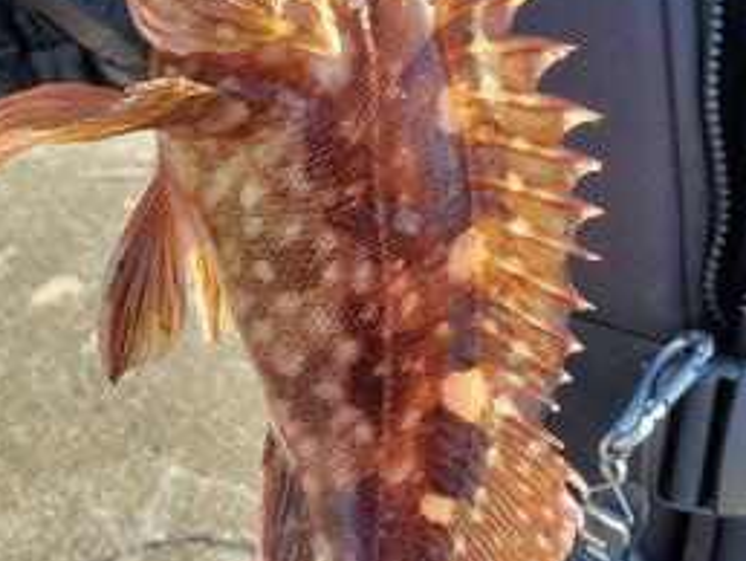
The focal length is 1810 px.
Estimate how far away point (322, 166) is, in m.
0.456
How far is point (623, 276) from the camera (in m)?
0.560
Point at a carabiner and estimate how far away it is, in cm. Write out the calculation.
Position in the image: (654, 400)
Opposite edges: (602, 472), (701, 333)
Size in the image = sqrt((701 - 602)**2 + (472 - 333)**2) = 171 px
Physical size ~ 5.0 cm
Depth = focal length * physical size / size in the image = 1810 * 5.0 / 171 = 52.9 cm
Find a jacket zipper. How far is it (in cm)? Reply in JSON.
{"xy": [709, 41], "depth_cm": 53.4}
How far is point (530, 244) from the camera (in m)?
0.461
